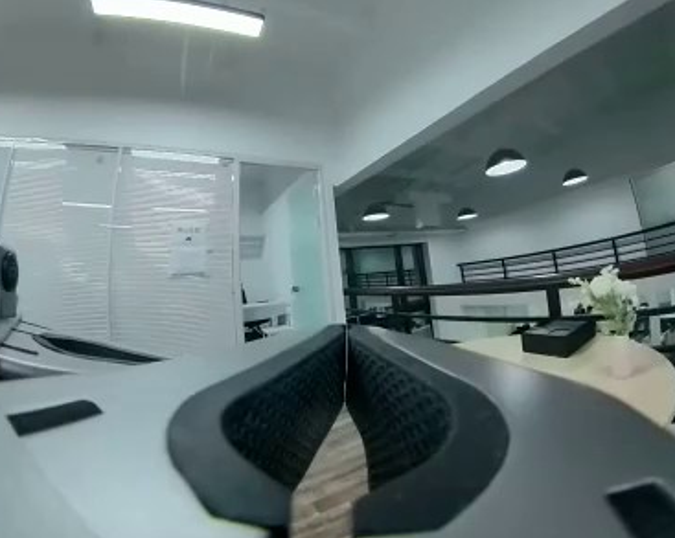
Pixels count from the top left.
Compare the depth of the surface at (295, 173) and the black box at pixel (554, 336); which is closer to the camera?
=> the black box at pixel (554, 336)
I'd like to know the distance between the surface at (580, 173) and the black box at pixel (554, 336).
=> 5.05 m
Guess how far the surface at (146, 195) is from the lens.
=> 2.08 m
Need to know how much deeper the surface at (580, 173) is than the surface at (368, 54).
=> 1.67 m
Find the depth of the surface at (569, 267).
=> 4.60 m
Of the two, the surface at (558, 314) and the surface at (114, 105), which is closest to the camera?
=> the surface at (558, 314)
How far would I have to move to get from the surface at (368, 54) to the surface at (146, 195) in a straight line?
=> 2.46 m
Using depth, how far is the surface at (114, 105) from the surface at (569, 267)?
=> 7.39 m
